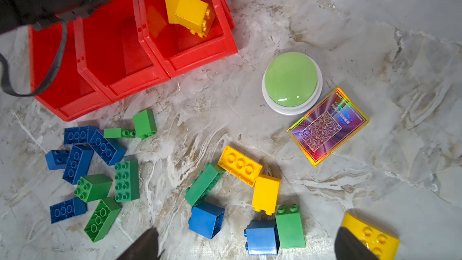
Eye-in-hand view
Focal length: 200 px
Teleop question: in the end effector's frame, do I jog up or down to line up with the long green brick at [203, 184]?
Down.
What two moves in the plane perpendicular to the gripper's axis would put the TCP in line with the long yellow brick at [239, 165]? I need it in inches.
Left 0.3 inches, down 4.0 inches.
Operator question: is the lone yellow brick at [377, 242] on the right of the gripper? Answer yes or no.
Yes.
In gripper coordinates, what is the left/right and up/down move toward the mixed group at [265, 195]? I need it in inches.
Right 1.1 inches, down 4.4 inches.
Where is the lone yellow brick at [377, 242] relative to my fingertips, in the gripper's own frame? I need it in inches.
Right 6.0 inches, down 5.2 inches, forward 3.5 inches.
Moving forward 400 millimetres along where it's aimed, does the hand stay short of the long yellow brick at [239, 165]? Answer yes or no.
No.
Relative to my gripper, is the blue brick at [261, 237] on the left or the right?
Right.
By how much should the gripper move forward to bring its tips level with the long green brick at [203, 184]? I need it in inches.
Roughly 6.5 inches.
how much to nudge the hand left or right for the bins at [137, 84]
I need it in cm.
Left 18.1 centimetres.
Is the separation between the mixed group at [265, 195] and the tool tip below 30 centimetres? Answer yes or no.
Yes.
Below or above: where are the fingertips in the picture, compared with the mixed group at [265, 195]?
Below.
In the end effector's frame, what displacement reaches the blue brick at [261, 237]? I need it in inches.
Right 0.8 inches, down 6.0 inches, forward 4.4 inches.
